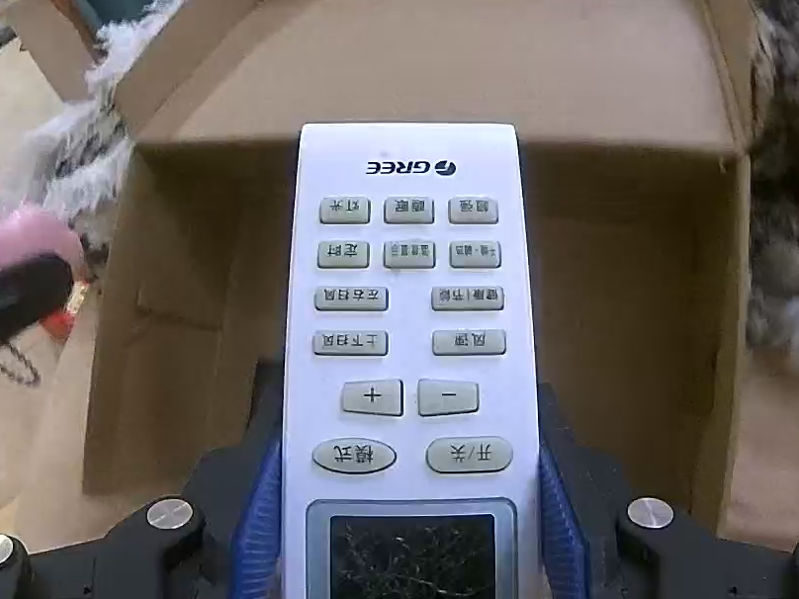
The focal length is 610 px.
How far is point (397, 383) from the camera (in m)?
0.097
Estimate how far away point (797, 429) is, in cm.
26.8
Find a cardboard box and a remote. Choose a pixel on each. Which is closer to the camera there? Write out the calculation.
Cardboard box: pixel (594, 23), depth ≈ 27.0 cm
Remote: pixel (407, 549), depth ≈ 8.6 cm
Compare the depths: 8.6 < 27.0
Answer: remote
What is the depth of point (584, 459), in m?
0.089
